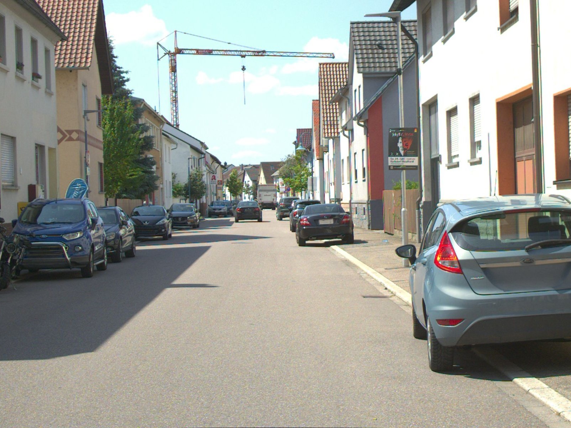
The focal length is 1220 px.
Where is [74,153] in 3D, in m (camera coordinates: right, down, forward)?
(-7.79, -2.22, 44.99)

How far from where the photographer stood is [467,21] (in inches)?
1101

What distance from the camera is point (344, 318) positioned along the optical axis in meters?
15.5

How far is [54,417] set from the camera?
845 centimetres

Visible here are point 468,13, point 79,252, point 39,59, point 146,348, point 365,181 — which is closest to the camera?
point 146,348

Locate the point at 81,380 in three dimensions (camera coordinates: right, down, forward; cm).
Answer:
(-171, 138, 1021)

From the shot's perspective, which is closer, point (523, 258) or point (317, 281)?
point (523, 258)

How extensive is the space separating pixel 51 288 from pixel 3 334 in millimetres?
8281

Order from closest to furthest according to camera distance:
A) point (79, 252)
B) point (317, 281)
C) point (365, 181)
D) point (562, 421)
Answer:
1. point (562, 421)
2. point (317, 281)
3. point (79, 252)
4. point (365, 181)

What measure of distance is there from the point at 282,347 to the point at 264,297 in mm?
6510

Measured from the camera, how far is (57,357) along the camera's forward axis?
39.0 ft

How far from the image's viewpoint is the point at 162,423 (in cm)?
825

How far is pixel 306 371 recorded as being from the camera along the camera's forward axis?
35.4 ft

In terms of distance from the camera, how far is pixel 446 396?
9.50 meters

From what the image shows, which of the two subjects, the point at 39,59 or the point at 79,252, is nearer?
the point at 79,252

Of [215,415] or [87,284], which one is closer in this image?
[215,415]

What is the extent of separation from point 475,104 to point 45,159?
1421 centimetres

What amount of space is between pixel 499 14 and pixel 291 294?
7.83 m

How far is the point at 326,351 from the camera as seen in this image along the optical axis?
1214 centimetres

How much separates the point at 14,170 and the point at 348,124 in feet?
140

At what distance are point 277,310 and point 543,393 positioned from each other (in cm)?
757

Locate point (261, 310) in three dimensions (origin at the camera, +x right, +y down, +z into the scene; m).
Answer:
(-0.32, 1.30, 16.54)

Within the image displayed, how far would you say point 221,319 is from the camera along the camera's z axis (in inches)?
607
